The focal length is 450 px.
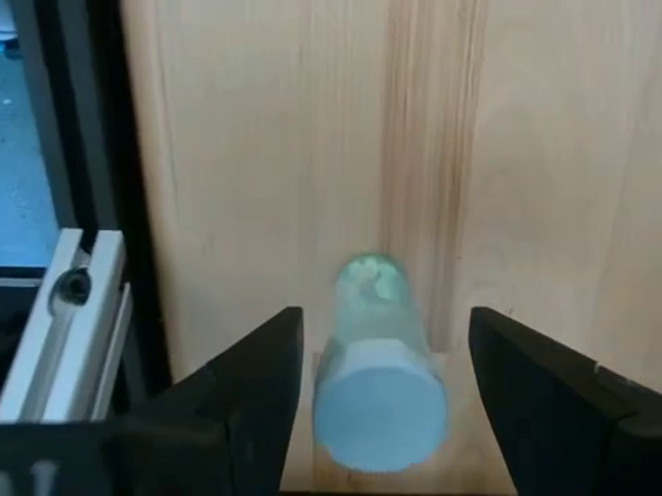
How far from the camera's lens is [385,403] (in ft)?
0.26

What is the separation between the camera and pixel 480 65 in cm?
11.8

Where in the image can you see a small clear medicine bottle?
(379, 393)

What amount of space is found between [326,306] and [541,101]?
0.09m

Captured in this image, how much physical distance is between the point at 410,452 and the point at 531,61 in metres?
0.10

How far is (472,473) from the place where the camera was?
0.17 meters

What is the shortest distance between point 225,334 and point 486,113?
11.2 cm

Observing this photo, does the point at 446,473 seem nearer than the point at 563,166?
No

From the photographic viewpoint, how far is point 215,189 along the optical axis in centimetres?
14.0

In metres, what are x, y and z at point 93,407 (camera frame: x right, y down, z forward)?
(-0.064, 0.043, 0.122)

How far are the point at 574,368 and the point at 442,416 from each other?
0.081ft

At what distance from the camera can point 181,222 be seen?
145 mm

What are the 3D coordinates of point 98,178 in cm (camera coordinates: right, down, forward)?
(-6.9, -2.1, 13.5)

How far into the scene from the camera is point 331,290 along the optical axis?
5.80 inches

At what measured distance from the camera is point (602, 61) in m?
0.11

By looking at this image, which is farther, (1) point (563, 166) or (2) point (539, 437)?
(1) point (563, 166)

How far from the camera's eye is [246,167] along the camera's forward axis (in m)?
0.14

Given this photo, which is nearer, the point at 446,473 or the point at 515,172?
the point at 515,172
